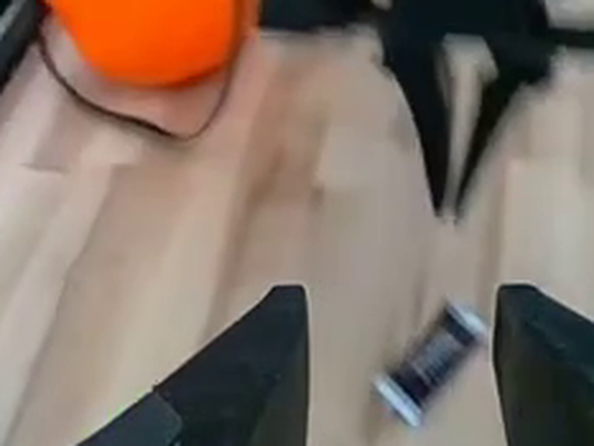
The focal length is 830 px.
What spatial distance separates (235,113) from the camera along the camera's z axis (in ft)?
2.073

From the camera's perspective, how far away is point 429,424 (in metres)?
0.471

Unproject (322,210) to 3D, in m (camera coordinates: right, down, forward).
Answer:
(0.018, -0.009, 0.568)

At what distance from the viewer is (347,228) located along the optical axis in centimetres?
55.7

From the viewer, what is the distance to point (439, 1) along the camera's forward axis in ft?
1.025

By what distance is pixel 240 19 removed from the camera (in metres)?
0.622

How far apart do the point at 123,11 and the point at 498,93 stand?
32.2cm

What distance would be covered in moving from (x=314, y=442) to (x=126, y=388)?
4.74 inches

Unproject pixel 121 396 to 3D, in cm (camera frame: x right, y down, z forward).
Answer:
(-10.5, 10.3, 50.5)

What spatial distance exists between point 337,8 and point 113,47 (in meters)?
0.297

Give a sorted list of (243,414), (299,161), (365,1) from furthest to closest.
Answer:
(299,161) → (365,1) → (243,414)

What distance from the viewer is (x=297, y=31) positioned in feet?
1.190

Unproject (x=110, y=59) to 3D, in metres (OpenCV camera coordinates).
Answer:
(-0.141, -0.125, 0.628)

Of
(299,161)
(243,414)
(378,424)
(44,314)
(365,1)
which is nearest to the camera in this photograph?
(243,414)

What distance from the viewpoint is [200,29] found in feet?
1.988

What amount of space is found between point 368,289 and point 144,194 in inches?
7.05

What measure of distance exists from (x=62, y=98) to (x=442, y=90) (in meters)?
0.396

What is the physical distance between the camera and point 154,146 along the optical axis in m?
0.622

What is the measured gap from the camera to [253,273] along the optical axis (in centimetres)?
54.5

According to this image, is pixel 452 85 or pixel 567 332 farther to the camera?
pixel 452 85

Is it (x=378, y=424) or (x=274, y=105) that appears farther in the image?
(x=274, y=105)

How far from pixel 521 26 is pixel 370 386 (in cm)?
24.6

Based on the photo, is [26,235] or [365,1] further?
[26,235]
